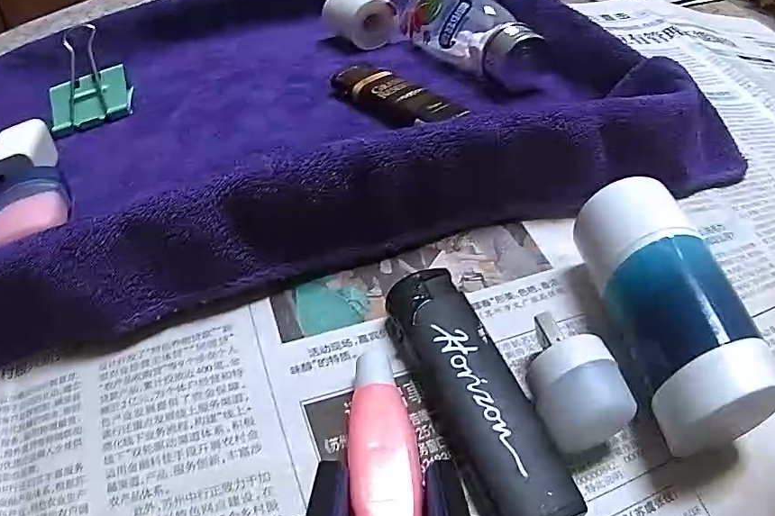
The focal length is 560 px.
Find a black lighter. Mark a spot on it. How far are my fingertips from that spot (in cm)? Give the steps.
Where the fingertips would meet: pixel (383, 485), depth: about 13.1 cm
Black lighter: pixel (484, 408), depth: about 13.0 cm
Forward = object depth - fingertip depth = 13.0 - 13.1 = -0.1 cm
Right of the fingertips: about 2.4 cm
Down from the fingertips: about -1.9 cm
Straight-line distance = sqrt(forward^2 + right^2 + down^2) = sqrt((-0.1)^2 + 2.4^2 + (-1.9)^2) = 3.1 cm
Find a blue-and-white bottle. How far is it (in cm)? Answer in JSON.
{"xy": [682, 309], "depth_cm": 12.3}
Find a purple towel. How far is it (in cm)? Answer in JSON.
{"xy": [232, 192], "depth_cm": 14.3}
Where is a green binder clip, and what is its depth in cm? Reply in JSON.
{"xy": [89, 93], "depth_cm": 22.3}
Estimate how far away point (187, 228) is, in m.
0.143
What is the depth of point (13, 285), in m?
0.132
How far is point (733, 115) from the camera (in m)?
0.246
